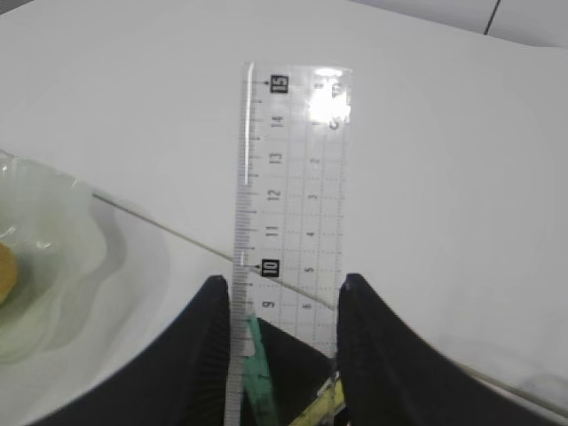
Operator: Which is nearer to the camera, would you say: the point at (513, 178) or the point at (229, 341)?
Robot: Pretty sure it's the point at (229, 341).
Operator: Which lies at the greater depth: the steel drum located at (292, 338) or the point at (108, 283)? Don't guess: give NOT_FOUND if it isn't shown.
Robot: NOT_FOUND
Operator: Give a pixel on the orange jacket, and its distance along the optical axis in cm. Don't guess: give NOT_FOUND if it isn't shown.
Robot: NOT_FOUND
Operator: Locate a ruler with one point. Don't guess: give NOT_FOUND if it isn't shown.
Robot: (291, 204)
